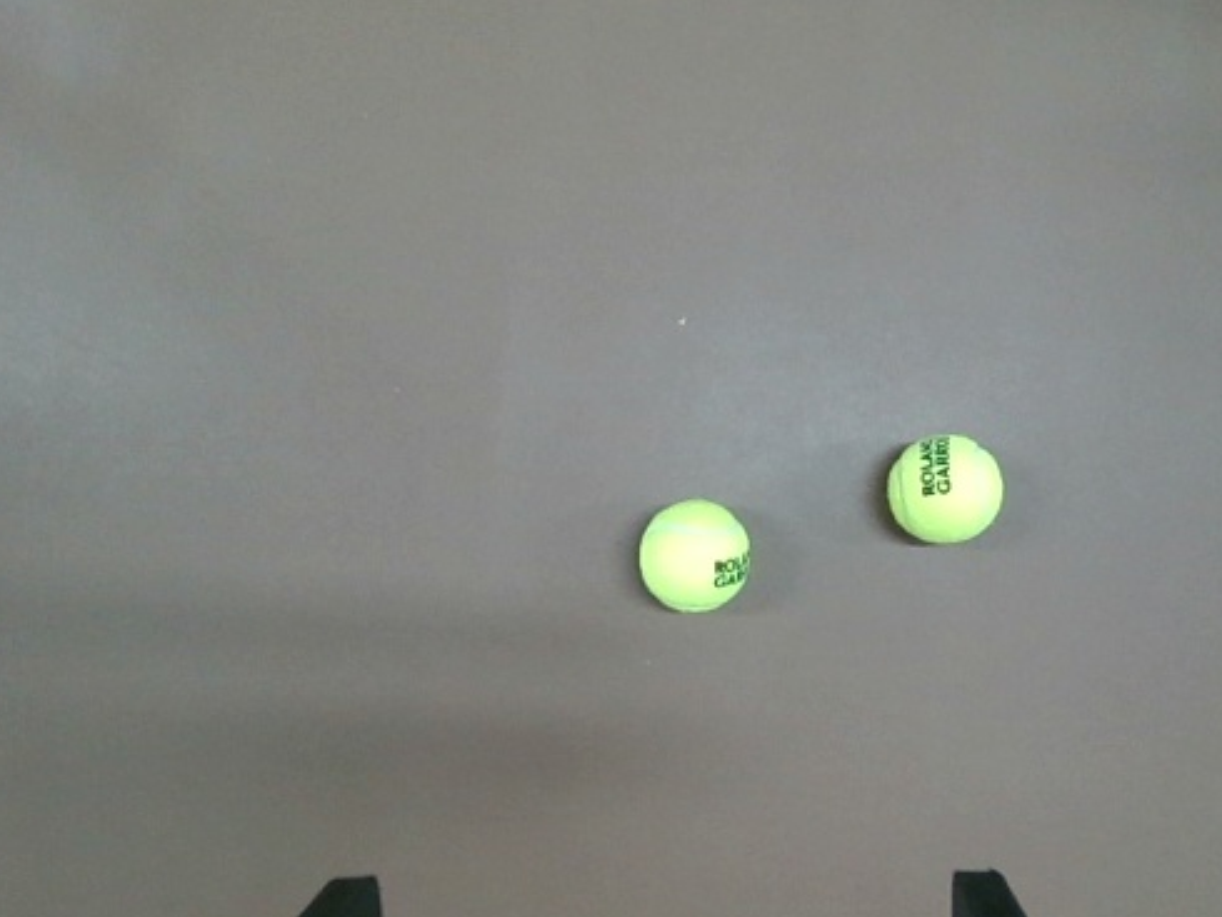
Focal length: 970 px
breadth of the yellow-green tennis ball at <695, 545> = 6.4 cm
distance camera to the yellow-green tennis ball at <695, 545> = 56.5 cm
